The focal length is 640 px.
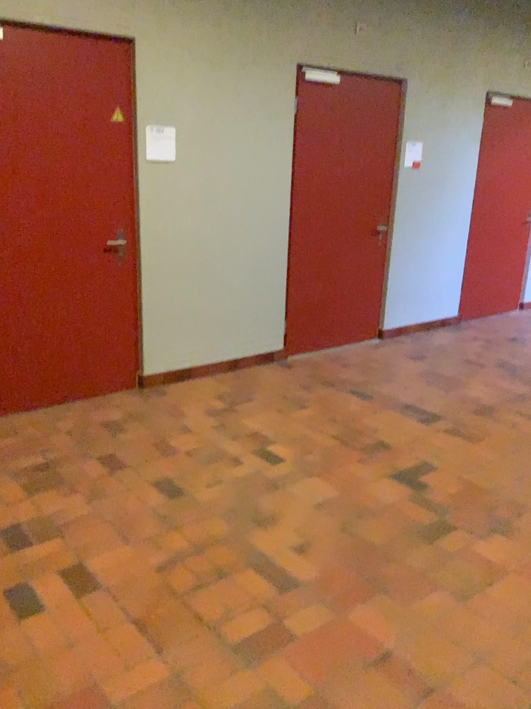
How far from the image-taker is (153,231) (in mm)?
4162

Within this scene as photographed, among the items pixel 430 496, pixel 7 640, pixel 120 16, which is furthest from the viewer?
pixel 120 16

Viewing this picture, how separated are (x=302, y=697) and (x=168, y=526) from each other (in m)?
1.02

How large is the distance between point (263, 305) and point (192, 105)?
1537 mm

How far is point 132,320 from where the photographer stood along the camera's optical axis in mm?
4241

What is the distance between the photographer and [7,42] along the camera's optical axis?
336 centimetres

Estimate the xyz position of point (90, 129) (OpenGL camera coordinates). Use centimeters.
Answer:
(-103, 133, -375)

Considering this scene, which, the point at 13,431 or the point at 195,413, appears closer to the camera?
the point at 13,431

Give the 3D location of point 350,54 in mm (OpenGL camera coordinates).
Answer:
(633, 2232, -4751)

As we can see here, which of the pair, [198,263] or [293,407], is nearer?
[293,407]

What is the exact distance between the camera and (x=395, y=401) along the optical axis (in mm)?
4205

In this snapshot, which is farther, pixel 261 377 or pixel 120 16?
pixel 261 377

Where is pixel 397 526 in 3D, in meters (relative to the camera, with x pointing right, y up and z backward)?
(0.59, -0.76, -2.84)

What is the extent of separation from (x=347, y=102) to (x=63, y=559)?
3.92 meters

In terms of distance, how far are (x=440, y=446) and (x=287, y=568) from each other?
1.53 m

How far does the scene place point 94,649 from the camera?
6.66 ft

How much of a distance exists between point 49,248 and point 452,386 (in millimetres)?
2796

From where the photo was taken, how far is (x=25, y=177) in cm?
358

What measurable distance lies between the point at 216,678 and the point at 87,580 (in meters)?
0.68

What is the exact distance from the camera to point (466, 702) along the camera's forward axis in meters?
1.89

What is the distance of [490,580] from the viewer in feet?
8.03

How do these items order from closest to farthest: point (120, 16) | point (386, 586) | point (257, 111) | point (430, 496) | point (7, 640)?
1. point (7, 640)
2. point (386, 586)
3. point (430, 496)
4. point (120, 16)
5. point (257, 111)

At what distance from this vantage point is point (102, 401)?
4.13 metres
